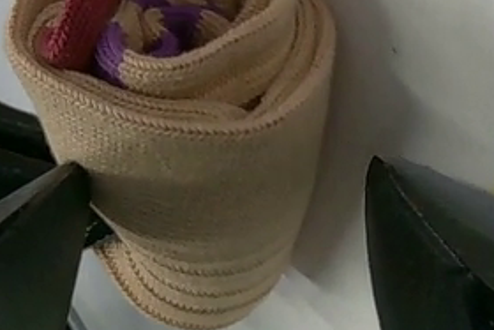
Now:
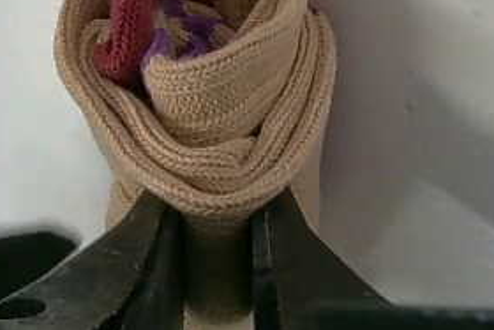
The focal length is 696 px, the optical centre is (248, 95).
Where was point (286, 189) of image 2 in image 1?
on the gripper
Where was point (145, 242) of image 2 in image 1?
on the gripper
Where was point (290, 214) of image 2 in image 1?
on the gripper
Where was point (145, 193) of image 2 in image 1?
on the gripper
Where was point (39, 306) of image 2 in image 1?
on the gripper
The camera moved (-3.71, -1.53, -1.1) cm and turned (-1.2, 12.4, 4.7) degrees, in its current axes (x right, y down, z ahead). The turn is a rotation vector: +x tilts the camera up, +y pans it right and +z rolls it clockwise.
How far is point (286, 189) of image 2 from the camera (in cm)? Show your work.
Match in image 1: it moves with the camera, so can't triangulate
Estimated depth ≈ 12.6 cm
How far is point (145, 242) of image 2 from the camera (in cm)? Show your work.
Match in image 1: it moves with the camera, so can't triangulate
Estimated depth ≈ 9.9 cm
